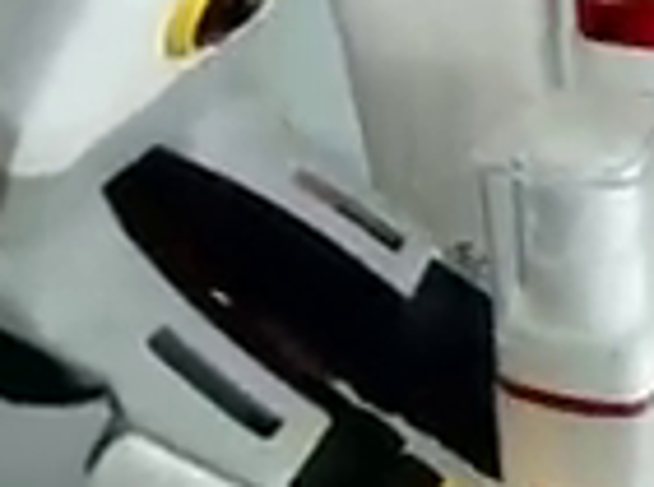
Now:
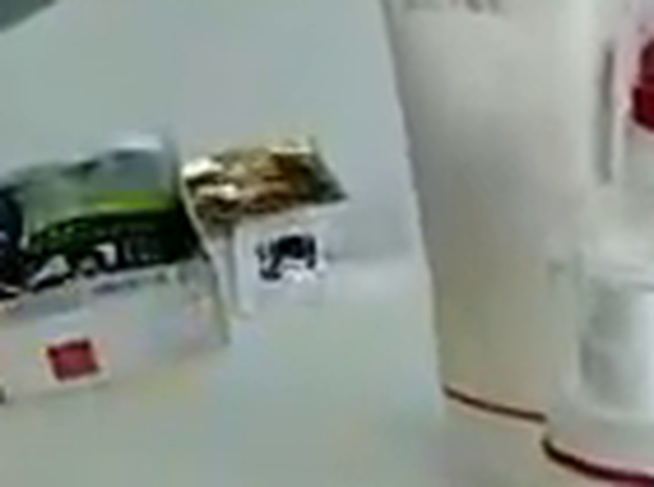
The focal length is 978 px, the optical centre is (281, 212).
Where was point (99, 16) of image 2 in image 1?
hidden
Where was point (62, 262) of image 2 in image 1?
hidden
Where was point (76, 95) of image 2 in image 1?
hidden
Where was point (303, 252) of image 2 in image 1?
hidden
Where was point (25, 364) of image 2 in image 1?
out of view
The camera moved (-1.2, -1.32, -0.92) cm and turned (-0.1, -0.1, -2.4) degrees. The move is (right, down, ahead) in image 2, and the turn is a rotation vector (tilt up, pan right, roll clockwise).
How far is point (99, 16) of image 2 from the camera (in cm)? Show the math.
In image 1: hidden, so can't triangulate
Depth by eye: about 70.4 cm
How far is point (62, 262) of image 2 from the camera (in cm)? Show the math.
In image 1: hidden, so can't triangulate
Depth by eye: about 39.7 cm
